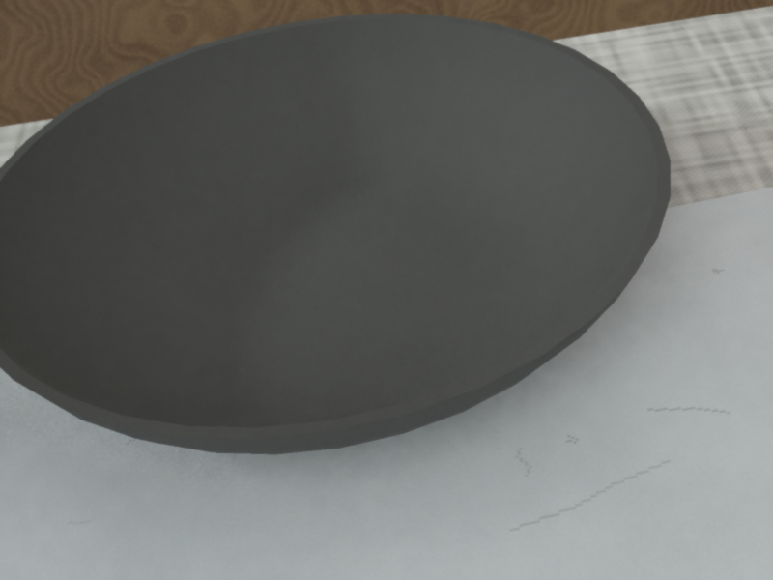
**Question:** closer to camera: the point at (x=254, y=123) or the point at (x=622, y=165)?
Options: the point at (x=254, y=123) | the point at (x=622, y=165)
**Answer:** the point at (x=622, y=165)

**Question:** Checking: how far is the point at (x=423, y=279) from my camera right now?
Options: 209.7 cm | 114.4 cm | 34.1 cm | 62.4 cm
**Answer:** 34.1 cm

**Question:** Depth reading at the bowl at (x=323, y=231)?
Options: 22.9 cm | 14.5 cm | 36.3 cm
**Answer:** 36.3 cm

